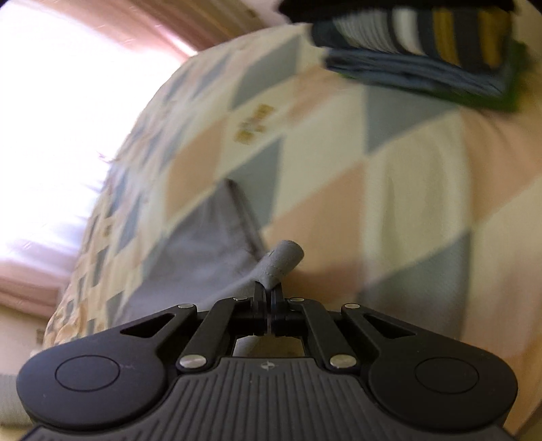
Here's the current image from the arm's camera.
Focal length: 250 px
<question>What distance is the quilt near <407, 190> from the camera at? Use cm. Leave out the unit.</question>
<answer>22.1</answer>
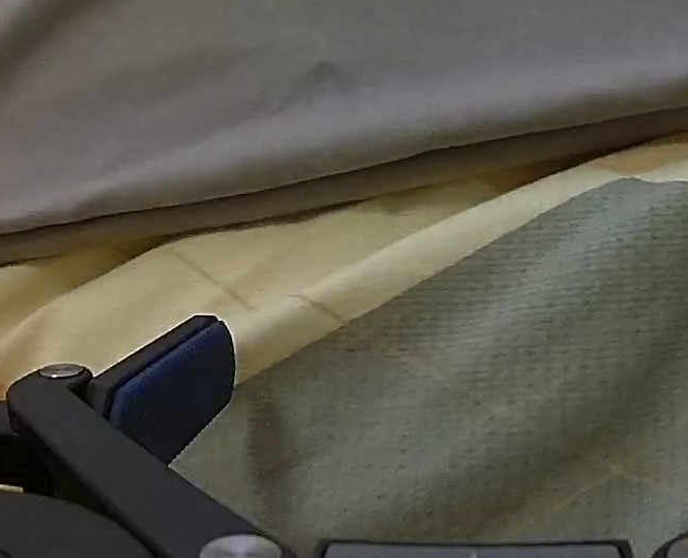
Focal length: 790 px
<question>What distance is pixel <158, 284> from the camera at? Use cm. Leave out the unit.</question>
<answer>20.3</answer>
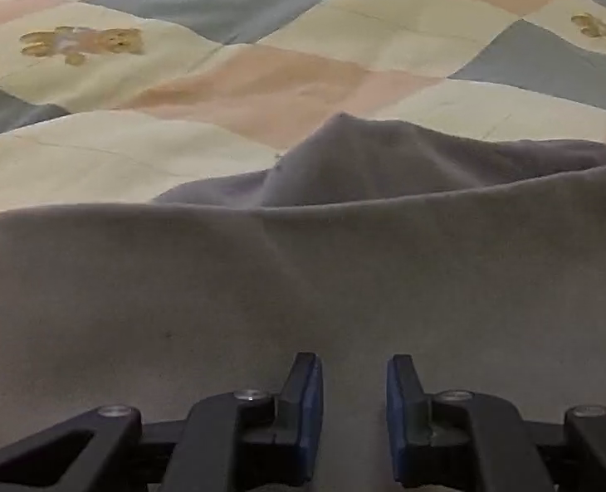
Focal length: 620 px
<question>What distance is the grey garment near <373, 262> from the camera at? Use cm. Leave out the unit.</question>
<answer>17.7</answer>
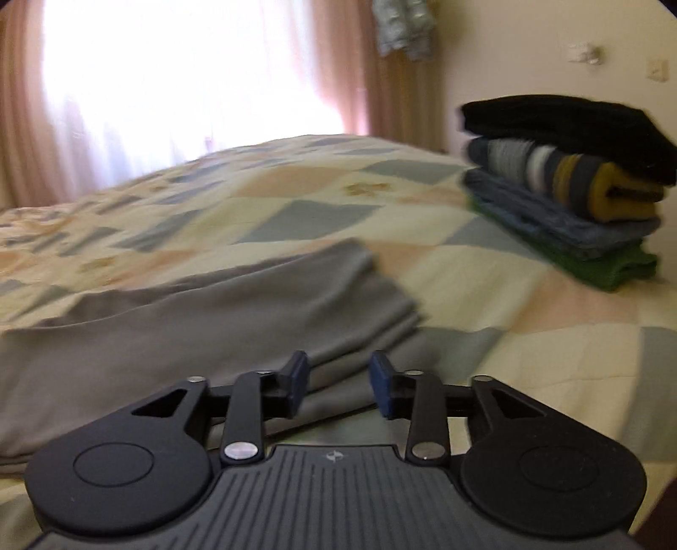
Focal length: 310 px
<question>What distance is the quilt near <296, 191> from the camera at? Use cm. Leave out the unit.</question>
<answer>48.7</answer>
